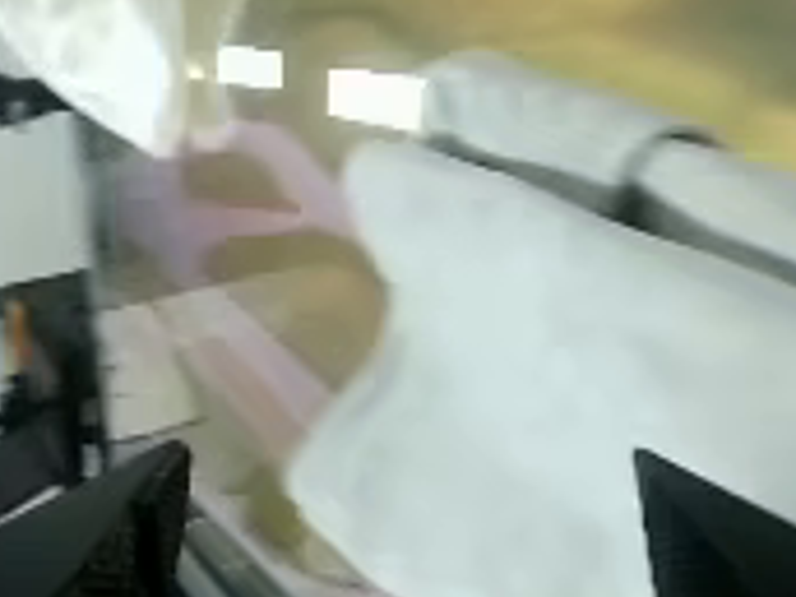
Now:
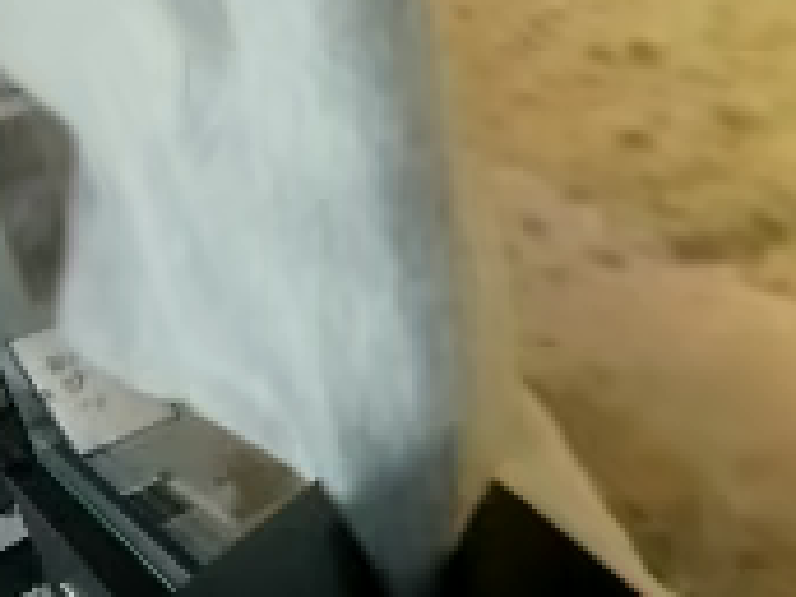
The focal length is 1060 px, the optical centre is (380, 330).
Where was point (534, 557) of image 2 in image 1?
on the gripper
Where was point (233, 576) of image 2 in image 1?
on the gripper
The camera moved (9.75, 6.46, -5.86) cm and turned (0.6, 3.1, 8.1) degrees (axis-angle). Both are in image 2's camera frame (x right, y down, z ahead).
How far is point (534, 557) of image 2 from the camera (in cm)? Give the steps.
Match in image 1: it moves with the camera, so can't triangulate
Estimated depth ≈ 12.0 cm
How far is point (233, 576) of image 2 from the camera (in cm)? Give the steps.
Match in image 1: it moves with the camera, so can't triangulate
Estimated depth ≈ 11.5 cm
